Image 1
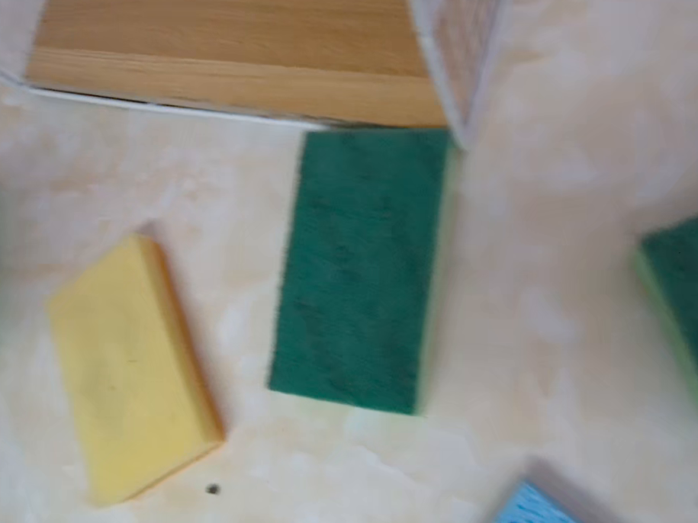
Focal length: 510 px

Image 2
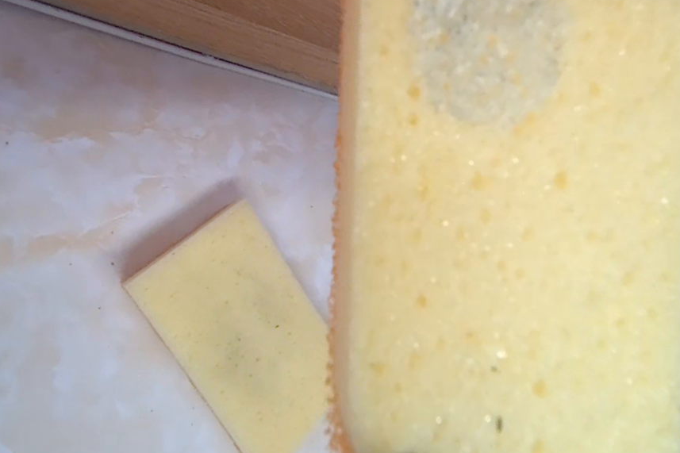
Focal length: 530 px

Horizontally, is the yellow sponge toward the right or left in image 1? left
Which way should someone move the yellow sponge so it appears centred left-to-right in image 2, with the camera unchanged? right
